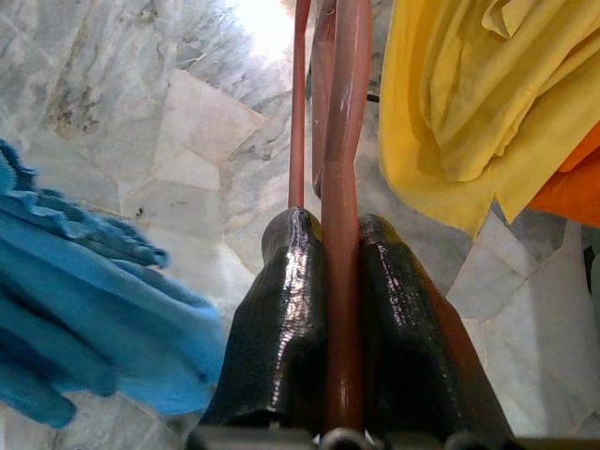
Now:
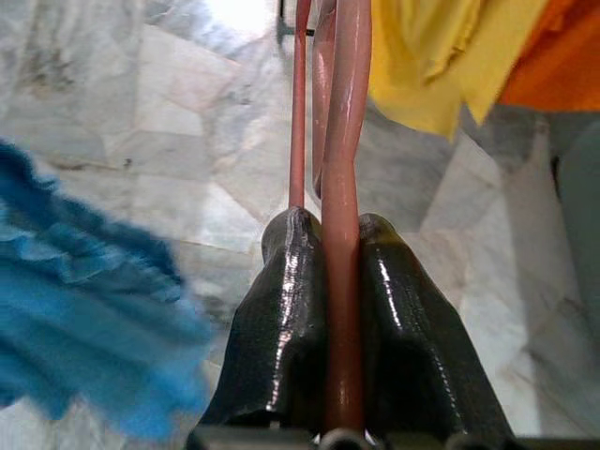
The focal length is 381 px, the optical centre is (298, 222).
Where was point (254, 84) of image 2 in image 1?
[277, 140]
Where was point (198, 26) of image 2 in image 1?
[227, 74]
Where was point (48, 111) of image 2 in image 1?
[68, 150]
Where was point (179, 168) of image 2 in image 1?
[190, 223]
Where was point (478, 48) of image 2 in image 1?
[517, 157]
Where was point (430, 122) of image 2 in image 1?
[455, 216]
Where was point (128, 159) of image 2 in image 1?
[141, 209]
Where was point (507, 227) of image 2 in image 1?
[531, 322]
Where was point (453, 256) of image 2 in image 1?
hidden
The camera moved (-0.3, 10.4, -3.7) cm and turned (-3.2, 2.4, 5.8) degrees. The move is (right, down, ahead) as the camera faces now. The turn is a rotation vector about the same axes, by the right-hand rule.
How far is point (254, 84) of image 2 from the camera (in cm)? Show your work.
Match in image 1: (277, 140)
Lens distortion: small
With the camera's turn undone = (277, 140) rotated by (3.2, -2.4, -5.8) degrees = (251, 121)
Disparity in y = 121 - 84 = 37 px
Pixels from centre = 121 - 222 = -101 px
Depth = (focal length * move down - pixels from centre * move ahead) / disparity = (381 * 10.4 - (-101) * (-3.7)) / 37 = (3962.4 - 373.7) / 37 = 3588.7 / 37 = 97.0 cm
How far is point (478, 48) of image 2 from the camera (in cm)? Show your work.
Match in image 1: (517, 157)
Lens distortion: small
With the camera's turn undone = (517, 157) rotated by (3.2, -2.4, -5.8) degrees = (490, 116)
Disparity in y = 116 - 48 = 68 px
Pixels from centre = 116 - 222 = -106 px
Depth = (focal length * move down - pixels from centre * move ahead) / disparity = (381 * 10.4 - (-106) * (-3.7)) / 68 = (3962.4 - 392.2) / 68 = 3570.2 / 68 = 52.5 cm
